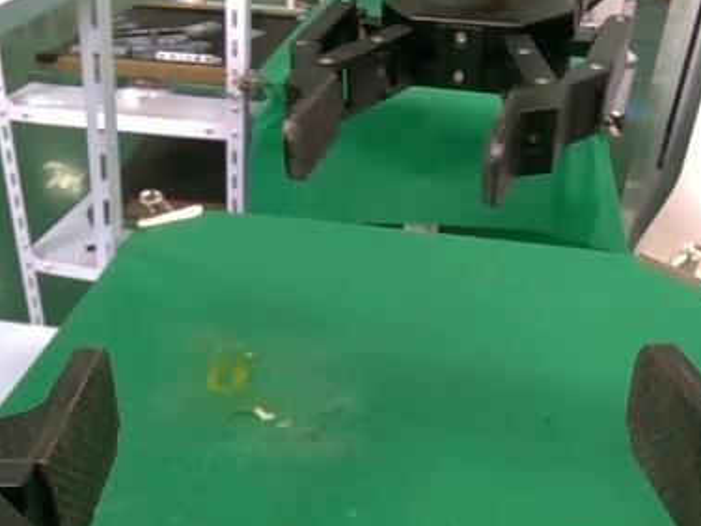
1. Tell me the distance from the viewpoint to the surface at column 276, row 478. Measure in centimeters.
It's about 57 cm away.
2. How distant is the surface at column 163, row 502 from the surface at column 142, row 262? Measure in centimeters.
Estimated: 33 cm.
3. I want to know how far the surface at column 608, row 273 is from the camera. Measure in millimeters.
874 mm, roughly.
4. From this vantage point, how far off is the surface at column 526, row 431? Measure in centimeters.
Looks like 64 cm.
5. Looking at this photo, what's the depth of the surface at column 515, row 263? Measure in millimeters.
878 mm from the camera.
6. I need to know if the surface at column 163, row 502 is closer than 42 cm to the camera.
nope
